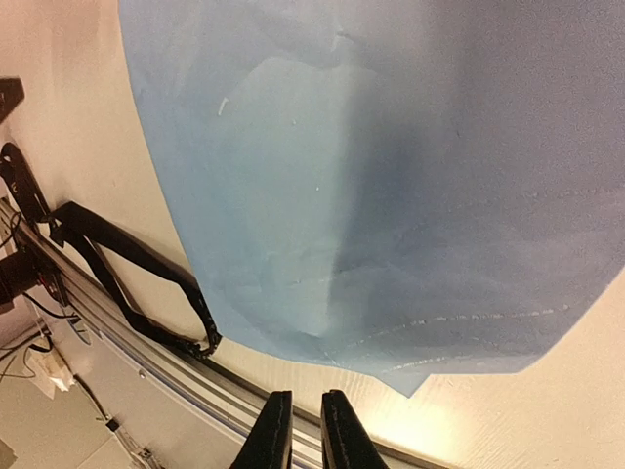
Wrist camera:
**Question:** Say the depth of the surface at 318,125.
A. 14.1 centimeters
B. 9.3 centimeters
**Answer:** B.

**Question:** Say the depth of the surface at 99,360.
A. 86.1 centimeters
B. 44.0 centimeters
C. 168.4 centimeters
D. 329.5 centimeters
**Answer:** B.

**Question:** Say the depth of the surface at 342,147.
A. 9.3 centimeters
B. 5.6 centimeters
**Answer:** A.

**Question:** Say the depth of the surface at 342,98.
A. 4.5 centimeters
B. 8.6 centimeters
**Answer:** B.

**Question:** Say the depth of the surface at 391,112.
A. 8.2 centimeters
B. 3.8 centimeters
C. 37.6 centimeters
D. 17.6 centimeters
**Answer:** A.

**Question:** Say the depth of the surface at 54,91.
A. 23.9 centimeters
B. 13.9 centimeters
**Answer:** A.

